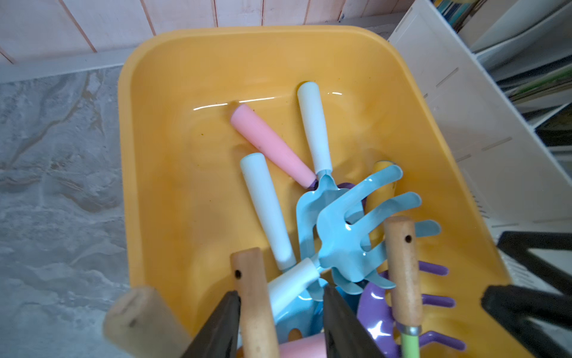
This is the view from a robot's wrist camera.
**Question:** Tell me if the surface at (405, 316) is farther away than the surface at (71, 98).
**Answer:** no

**Question:** the depth at the surface at (470, 310)? Roughly is fine. Use a full sentence.
**Answer:** The distance between the camera and the surface at (470, 310) comes out to 16 cm.

**Question:** Along the viewing direction, how far away is the surface at (335, 203)? Roughly is fine. Use a full sentence.
**Answer:** The range from the camera to the surface at (335, 203) is 16 cm.

**Question:** Give the 3D distance separating the surface at (470, 310) and the surface at (405, 316). Roughly is fine. Use a full sentence.
**Answer:** The estimated distance from the surface at (405, 316) to the surface at (470, 310) is 7 cm.

**Question:** Where along the depth axis is the surface at (261, 274), counting from the camera? Roughly is fine. Use a full sentence.
**Answer:** From the look of it, the surface at (261, 274) is 11 cm from the camera.

